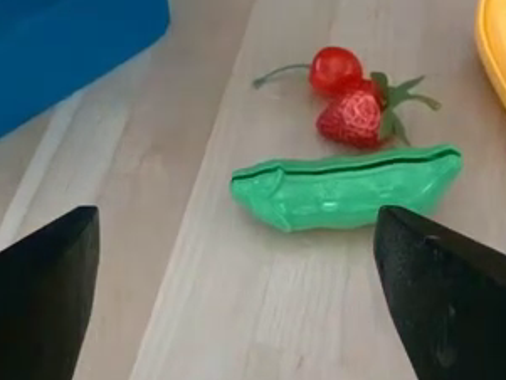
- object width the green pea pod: 2.9 centimeters
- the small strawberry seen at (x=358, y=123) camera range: 23.8 centimeters
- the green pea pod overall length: 8.6 centimeters
